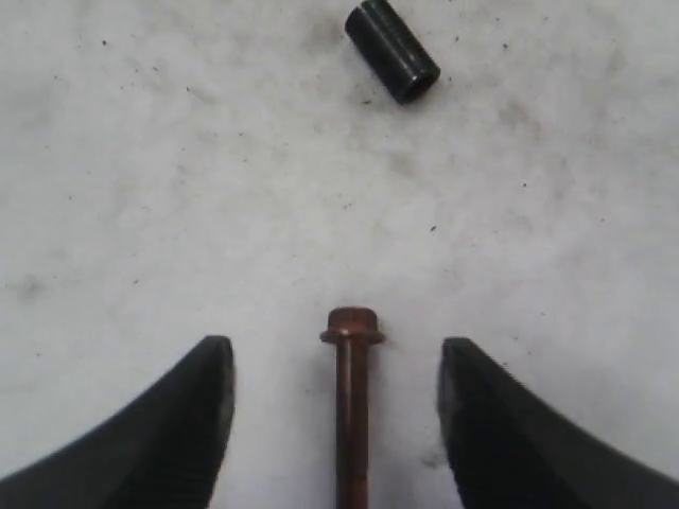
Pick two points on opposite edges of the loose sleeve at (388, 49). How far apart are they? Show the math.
True span ≈ 1.8 cm
Opposite edges: (369, 65), (411, 33)
Apparent span = √((411 - 369)² + (65 - 33)²) = 53 px
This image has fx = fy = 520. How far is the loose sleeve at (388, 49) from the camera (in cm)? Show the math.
Depth = focal length · true span / apparent span = 520 · 1.8 / 53 = 17.7 cm
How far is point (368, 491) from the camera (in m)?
0.16
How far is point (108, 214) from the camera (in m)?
0.18
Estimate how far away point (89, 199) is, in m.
0.18
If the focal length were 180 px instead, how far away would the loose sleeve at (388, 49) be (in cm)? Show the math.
Depth = focal length · true span / apparent span = 180 · 1.8 / 53 = 6.1 cm
